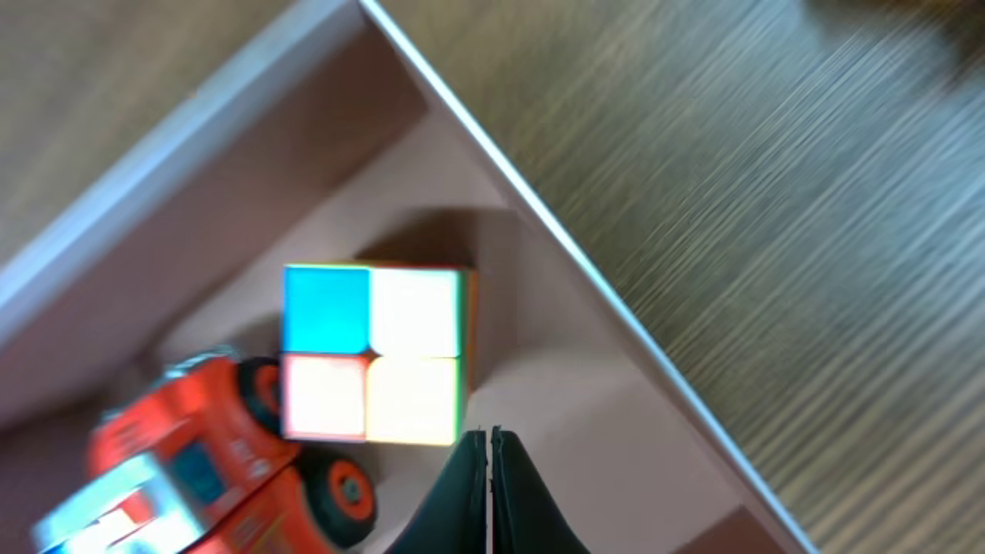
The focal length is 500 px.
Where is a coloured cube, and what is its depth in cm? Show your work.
Location: (377, 320)
Endpoints: (373, 440), (380, 266)
Size in pixels = sqrt((380 - 373)^2 + (440 - 266)^2) = 174 px
Physical size ≈ 4.8 cm
Depth = focal length * physical size / size in pixels = 500 * 4.8 / 174 = 13.8 cm
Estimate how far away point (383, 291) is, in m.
0.137
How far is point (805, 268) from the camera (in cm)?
17.9
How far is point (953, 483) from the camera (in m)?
0.182
